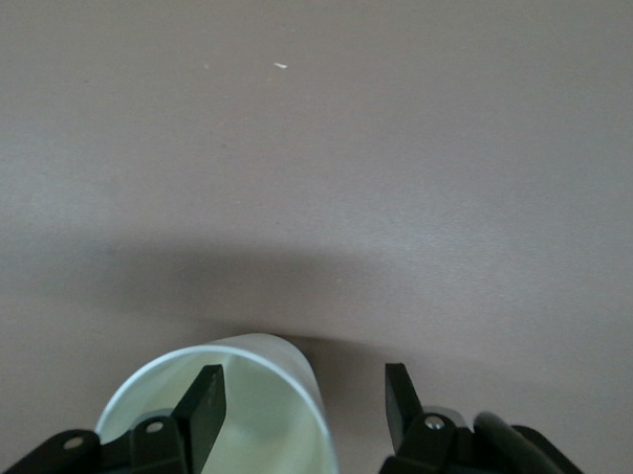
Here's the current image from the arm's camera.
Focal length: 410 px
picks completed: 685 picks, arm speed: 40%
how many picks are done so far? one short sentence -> 685 picks are done so far.
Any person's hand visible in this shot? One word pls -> No
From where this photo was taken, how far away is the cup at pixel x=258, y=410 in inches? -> 7.8
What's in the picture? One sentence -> A pale, open cup-like container sits between two black gripper fingers at the bottom of the frame, against a plain grayish-beige surface.
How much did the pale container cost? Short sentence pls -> I can't tell its price from the photo.
